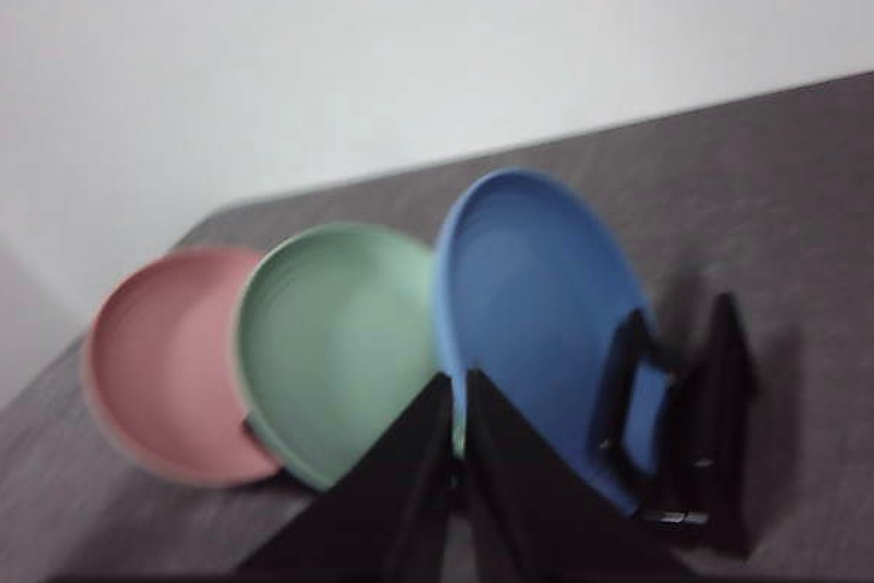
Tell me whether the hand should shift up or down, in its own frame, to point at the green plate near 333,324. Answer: Down.
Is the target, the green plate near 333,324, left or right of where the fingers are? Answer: Left.
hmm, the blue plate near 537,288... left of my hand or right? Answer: Right.
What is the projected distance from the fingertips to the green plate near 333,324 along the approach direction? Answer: 31.3 centimetres.
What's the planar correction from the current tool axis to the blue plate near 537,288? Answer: Right 4.4 centimetres, down 8.4 centimetres.
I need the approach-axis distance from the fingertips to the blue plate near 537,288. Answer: 21.8 centimetres.
